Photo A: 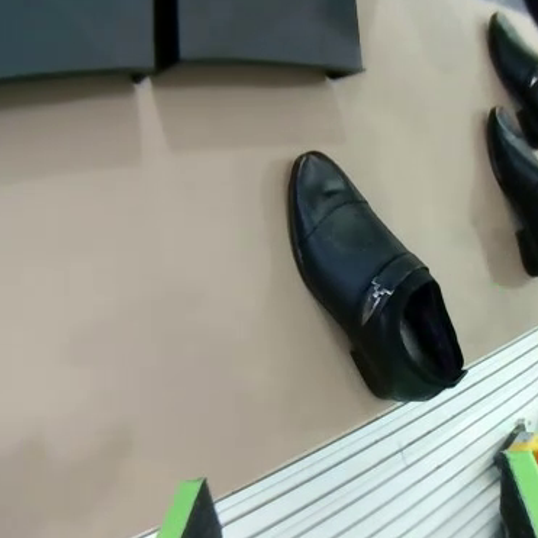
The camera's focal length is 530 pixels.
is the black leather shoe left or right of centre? right
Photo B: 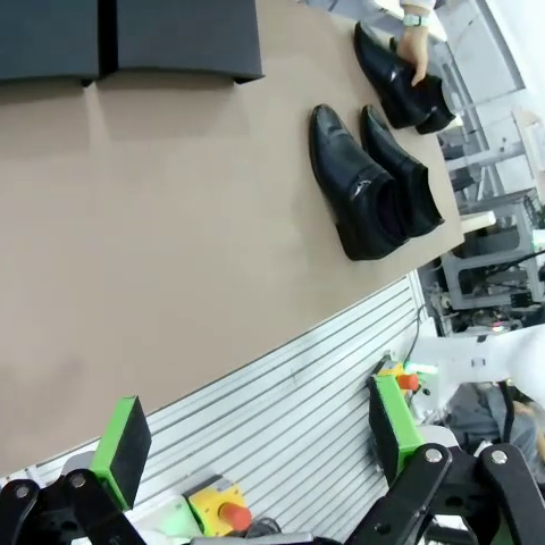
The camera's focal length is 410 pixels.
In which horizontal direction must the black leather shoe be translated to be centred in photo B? left
